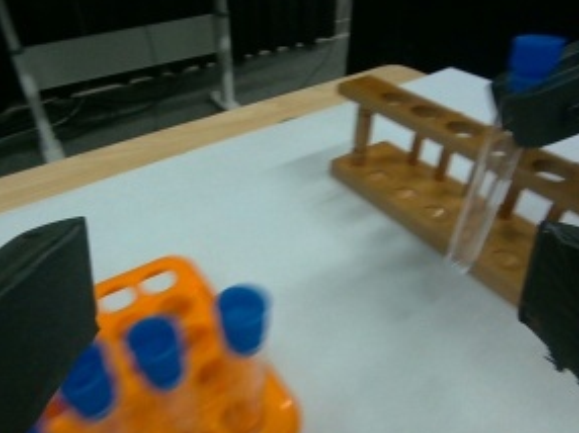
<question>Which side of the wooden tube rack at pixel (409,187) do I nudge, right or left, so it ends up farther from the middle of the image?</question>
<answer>left</answer>
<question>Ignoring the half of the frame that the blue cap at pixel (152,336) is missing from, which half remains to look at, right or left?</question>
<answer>left</answer>
